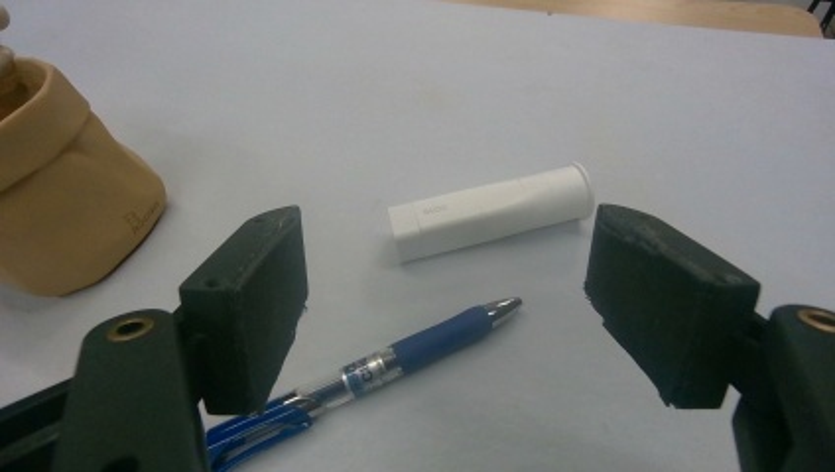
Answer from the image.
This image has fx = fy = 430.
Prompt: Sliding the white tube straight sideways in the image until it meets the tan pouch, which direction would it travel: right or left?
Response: Left.

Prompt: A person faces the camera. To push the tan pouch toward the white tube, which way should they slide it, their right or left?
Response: Left.

